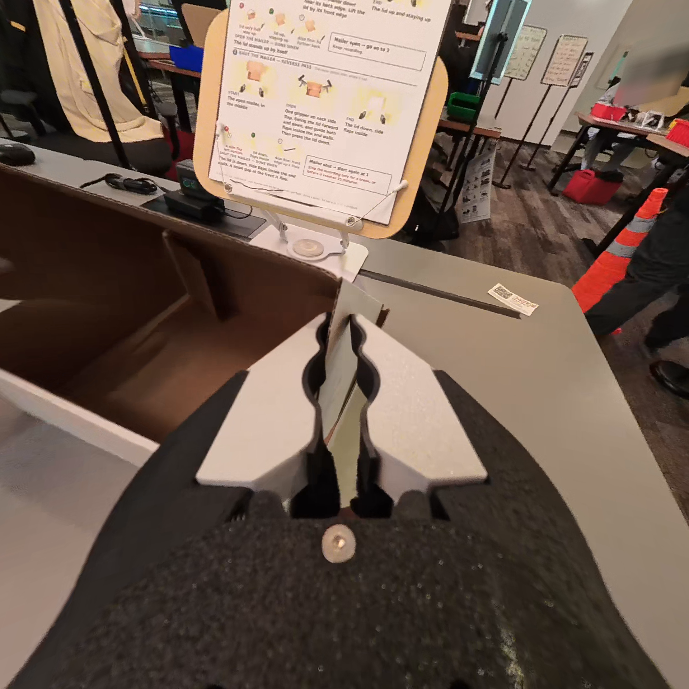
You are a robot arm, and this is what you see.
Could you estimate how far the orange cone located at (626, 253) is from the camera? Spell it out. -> one hundred thirty-seven centimetres
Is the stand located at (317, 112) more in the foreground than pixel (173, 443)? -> no
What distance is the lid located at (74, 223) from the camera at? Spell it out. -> twenty-four centimetres
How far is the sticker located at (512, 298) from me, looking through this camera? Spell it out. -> fifty-eight centimetres
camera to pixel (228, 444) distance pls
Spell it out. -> seven centimetres
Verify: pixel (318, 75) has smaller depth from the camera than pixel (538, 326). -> yes
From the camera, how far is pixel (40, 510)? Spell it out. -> twenty-five centimetres
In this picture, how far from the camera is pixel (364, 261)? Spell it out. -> fifty-nine centimetres
